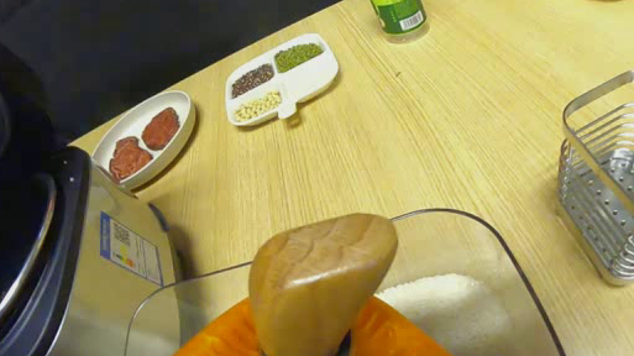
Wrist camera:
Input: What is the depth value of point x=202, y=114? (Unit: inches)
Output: The depth is 21.9 in.
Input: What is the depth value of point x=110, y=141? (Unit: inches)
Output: The depth is 23.1 in.
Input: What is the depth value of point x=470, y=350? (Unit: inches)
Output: The depth is 8.1 in.
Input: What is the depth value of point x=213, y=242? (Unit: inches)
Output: The depth is 14.5 in.
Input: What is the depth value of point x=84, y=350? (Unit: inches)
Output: The depth is 6.6 in.
